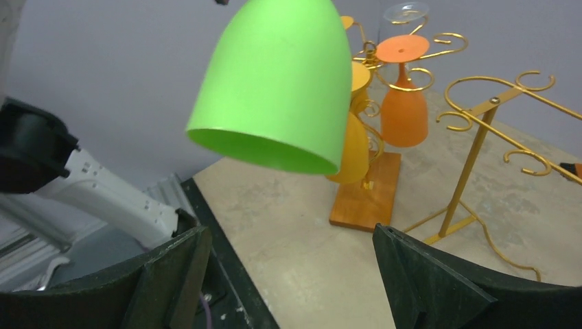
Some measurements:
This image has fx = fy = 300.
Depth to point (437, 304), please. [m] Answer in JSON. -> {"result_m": 0.083}
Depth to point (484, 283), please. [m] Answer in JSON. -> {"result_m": 0.069}
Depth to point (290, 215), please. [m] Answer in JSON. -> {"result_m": 0.669}
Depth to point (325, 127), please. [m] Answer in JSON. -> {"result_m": 0.141}
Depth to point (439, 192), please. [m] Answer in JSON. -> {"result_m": 0.635}
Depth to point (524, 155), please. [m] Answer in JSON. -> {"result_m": 0.657}
